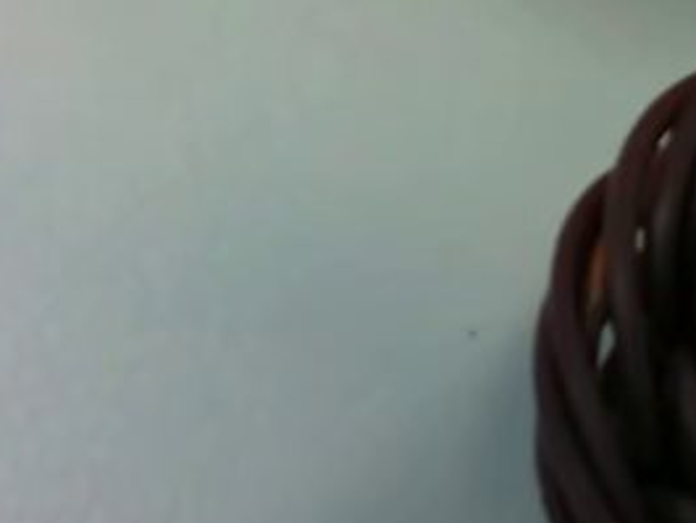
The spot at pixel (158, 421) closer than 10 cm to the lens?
No.
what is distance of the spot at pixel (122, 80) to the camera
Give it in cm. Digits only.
26
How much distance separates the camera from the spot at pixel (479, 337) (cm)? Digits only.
26
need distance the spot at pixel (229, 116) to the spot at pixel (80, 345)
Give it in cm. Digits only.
4
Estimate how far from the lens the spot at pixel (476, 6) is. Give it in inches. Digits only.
10
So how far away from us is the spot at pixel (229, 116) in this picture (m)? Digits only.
0.26
